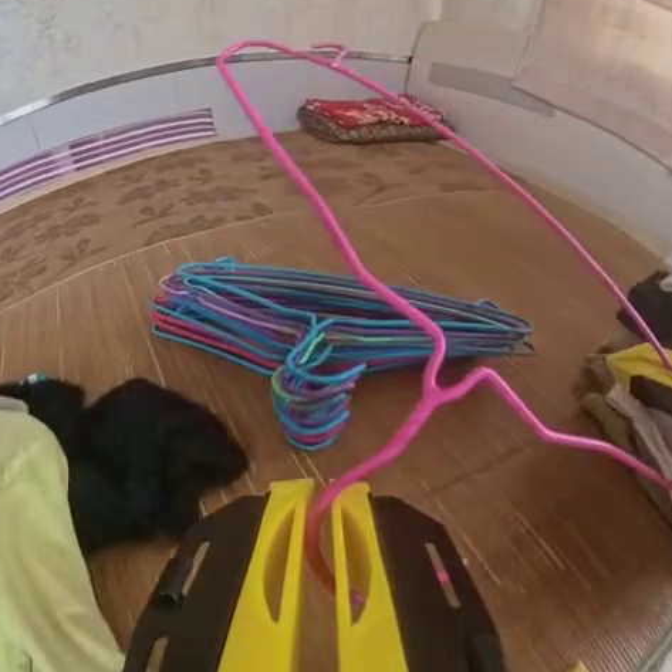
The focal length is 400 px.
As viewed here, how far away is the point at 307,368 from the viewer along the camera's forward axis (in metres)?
0.387

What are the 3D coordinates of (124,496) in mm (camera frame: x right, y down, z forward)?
(-203, 139, 325)

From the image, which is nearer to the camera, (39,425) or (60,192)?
(39,425)

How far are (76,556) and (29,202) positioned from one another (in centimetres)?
171.1

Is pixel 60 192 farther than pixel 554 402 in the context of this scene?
Yes

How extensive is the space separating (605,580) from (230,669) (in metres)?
0.462

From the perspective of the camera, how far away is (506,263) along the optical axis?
88.5cm

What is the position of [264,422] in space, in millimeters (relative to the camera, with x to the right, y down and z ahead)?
(-87, 103, 476)

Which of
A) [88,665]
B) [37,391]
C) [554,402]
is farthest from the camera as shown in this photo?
[554,402]

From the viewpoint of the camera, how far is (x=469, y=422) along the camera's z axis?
1.622 feet

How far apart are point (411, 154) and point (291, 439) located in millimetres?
1504

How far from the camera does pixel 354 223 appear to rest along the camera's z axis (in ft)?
3.253

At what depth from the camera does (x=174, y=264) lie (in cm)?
80.2

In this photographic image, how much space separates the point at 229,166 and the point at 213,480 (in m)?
1.321

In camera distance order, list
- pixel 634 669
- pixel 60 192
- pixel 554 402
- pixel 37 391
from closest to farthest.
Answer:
pixel 634 669 < pixel 37 391 < pixel 554 402 < pixel 60 192

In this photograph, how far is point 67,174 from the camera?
146.1cm

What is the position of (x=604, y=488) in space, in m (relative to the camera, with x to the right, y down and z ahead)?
(0.352, 0.168, 0.425)

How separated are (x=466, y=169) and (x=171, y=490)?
61.54 inches

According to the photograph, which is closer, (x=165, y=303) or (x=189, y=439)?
(x=189, y=439)

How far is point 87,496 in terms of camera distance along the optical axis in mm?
322

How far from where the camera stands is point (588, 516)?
39.0 cm

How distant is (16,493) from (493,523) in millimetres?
490

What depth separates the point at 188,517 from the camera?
1.162 feet
